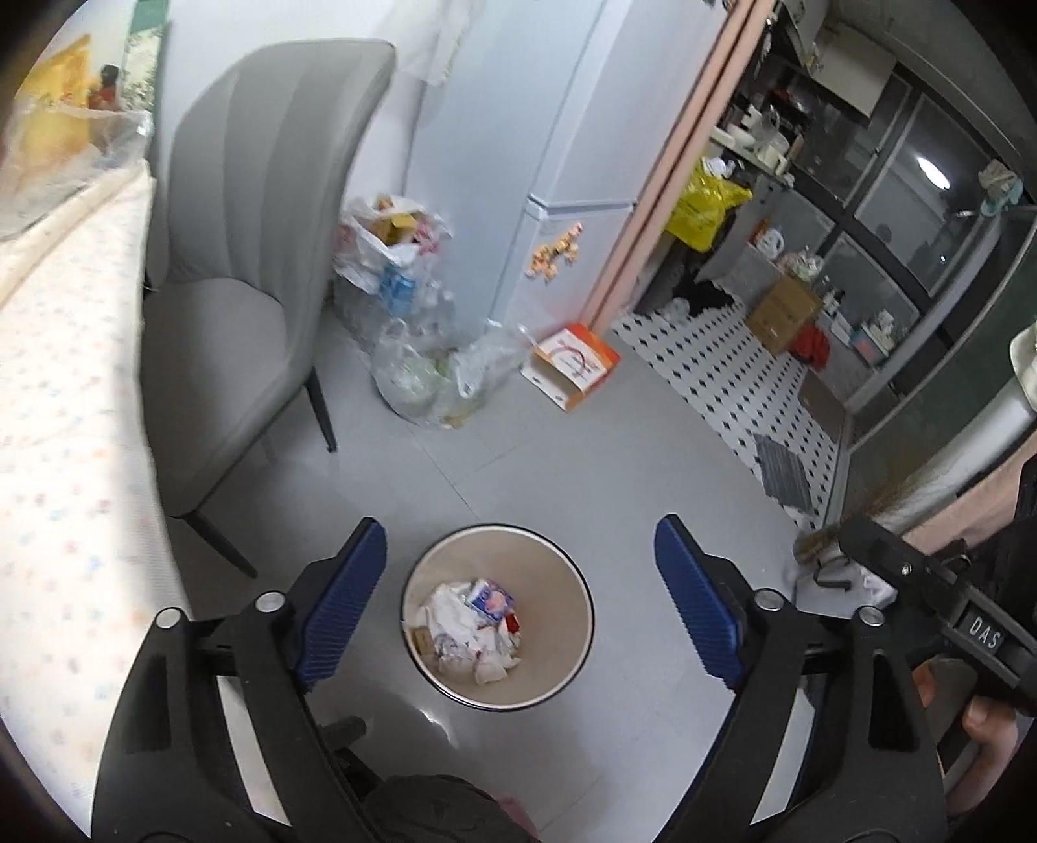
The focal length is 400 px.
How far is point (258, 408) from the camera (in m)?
0.49
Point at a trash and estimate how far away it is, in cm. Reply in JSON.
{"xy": [466, 630], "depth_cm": 60.4}
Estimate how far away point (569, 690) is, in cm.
75.5
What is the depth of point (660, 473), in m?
1.23
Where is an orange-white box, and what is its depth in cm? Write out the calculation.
Pixel: (570, 364)
Edge pixels: (543, 341), (596, 386)
Span in the image = √((596 − 543)² + (386 − 341)²) = 70 px
Physical span ≈ 22.2 cm
Distance = focal length × physical span / span in the image = 400 × 22.2 / 70 = 126.9 cm
